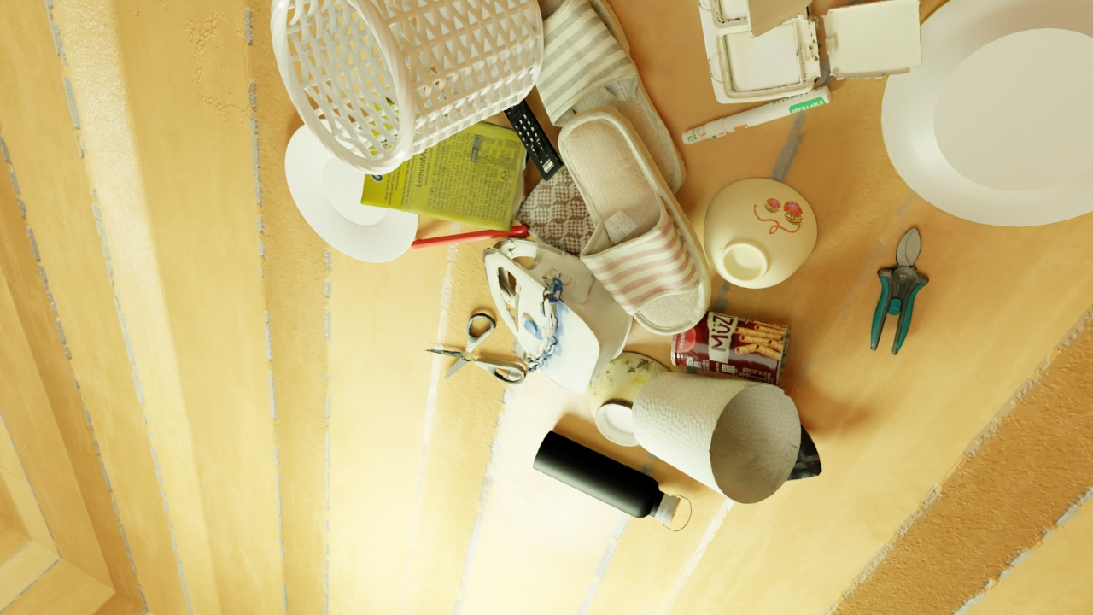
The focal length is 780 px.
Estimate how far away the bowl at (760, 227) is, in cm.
80.9
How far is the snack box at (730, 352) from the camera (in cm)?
89.3
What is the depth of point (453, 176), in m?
0.871
